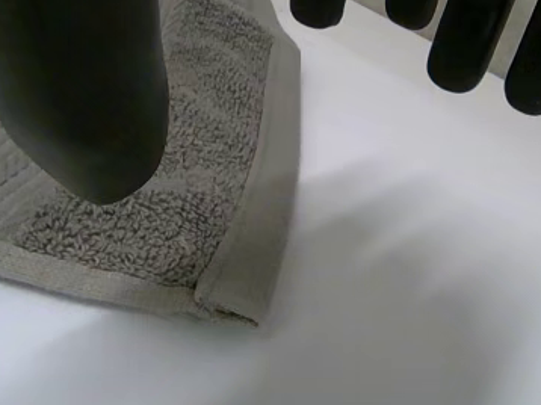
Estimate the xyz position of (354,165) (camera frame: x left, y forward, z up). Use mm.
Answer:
(-43, 301, 19)

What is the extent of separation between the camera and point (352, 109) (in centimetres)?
35.6

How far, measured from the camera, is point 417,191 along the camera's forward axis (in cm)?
30.1

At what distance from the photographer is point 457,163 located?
34.0cm

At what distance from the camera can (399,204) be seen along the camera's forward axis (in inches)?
11.22

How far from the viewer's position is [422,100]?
405 mm

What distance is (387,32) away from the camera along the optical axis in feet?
1.689

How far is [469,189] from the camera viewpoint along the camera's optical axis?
318mm

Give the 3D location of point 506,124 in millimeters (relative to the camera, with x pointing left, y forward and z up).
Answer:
(-173, 418, 56)

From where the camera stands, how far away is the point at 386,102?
0.382 m

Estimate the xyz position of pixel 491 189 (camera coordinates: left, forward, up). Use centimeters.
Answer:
(-12.5, 32.6, 0.7)

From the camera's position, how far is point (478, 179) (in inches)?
13.05

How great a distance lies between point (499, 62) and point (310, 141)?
29.5cm
